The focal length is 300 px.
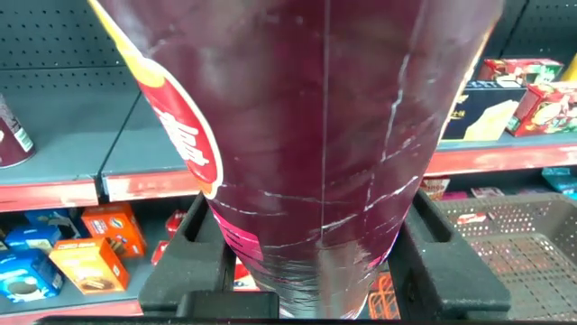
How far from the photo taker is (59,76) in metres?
0.603

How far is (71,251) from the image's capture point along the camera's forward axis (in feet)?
2.051

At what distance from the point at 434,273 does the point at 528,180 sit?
1.218 m

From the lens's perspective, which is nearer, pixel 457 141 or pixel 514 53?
pixel 457 141

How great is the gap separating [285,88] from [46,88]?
77.5 centimetres

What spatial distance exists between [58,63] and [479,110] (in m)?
0.806

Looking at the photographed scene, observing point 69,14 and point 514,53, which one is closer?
point 69,14

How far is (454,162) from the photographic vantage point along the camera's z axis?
21.32 inches

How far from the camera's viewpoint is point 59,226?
2.573 feet

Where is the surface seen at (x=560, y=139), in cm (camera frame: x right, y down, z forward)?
(50.8, -4.1, 54.7)

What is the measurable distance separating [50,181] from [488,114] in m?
0.727

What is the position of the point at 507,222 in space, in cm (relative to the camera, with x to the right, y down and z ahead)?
(41.1, 11.4, 54.9)

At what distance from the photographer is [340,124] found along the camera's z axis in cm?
4.7

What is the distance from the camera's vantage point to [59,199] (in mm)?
448

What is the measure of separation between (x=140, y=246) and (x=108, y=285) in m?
0.111

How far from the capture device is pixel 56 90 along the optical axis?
2.036 ft

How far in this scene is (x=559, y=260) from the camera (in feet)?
1.696

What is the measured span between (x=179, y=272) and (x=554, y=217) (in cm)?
68.8

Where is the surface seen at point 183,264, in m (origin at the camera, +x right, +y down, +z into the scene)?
(-0.027, 0.027, 0.077)

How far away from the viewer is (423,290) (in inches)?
2.91

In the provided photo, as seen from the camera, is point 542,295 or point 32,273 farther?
point 32,273
